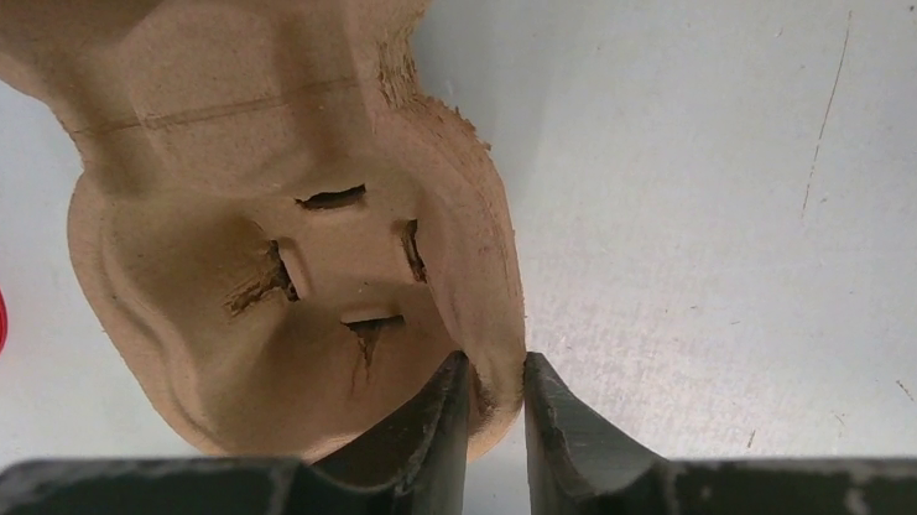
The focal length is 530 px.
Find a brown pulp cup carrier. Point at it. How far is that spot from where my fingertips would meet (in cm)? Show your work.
Where the fingertips would meet: at (495, 363), depth ≈ 14.9 cm
Brown pulp cup carrier: at (292, 234), depth ≈ 15.5 cm
Ahead = object depth - fingertip depth = 15.5 - 14.9 = 0.6 cm
Right of the fingertips ≈ -5.9 cm
Down from the fingertips ≈ -3.7 cm
Total distance = sqrt(ahead^2 + right^2 + down^2) = sqrt(0.6^2 + (-5.9)^2 + (-3.7)^2) = 7.0 cm
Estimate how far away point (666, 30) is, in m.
0.165
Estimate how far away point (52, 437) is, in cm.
26.2
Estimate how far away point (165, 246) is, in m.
0.127
